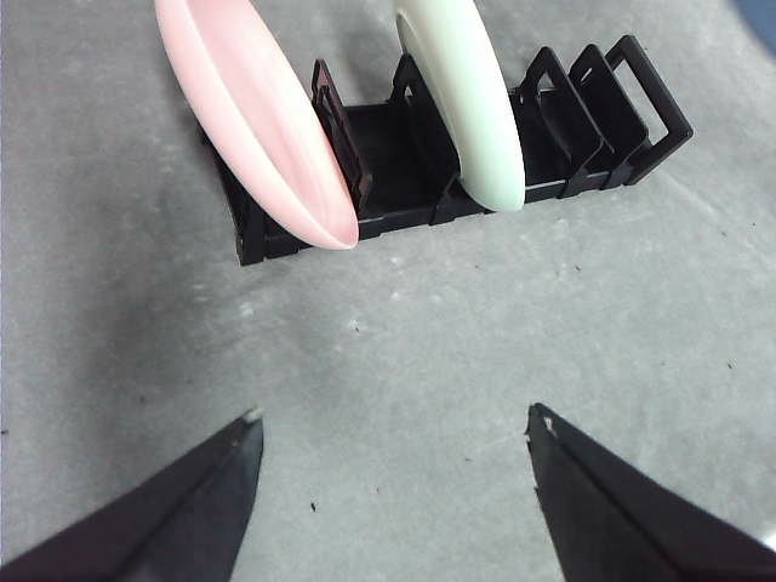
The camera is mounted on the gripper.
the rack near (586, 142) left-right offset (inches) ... 6.3 to the right
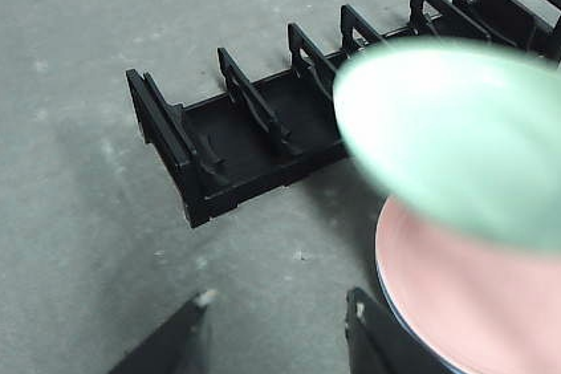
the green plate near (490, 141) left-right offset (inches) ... 4.9 to the right
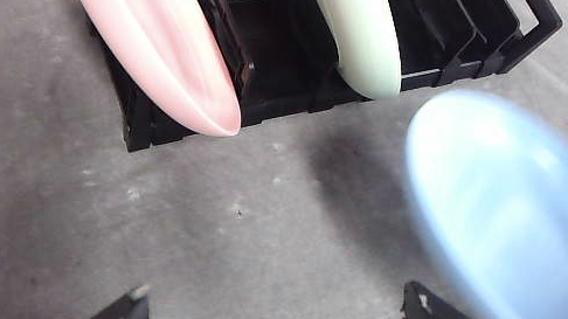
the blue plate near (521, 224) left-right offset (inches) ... 6.9 to the right
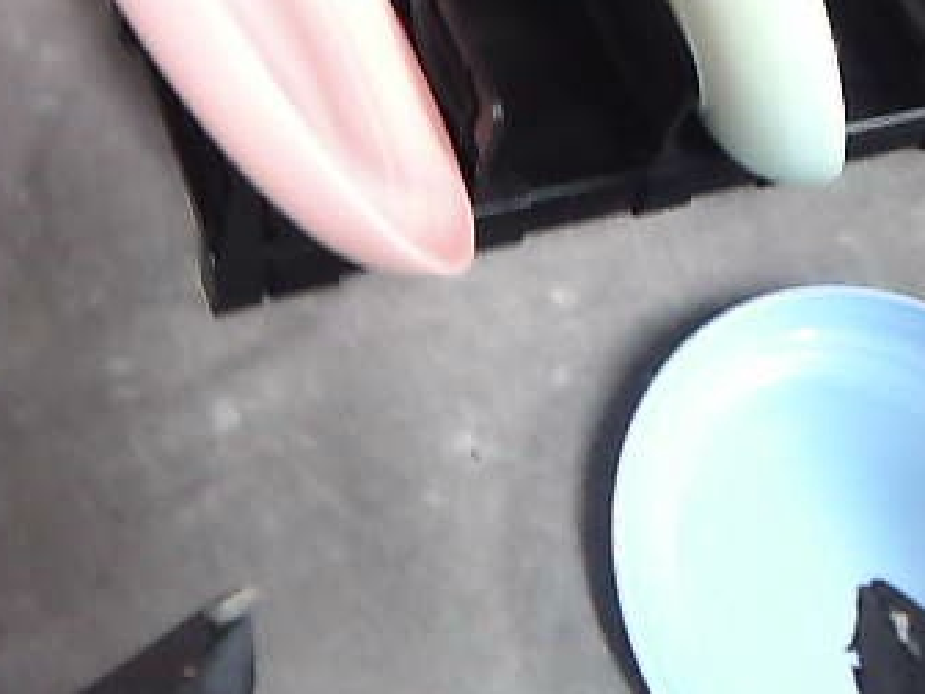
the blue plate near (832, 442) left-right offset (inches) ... 3.8 to the right
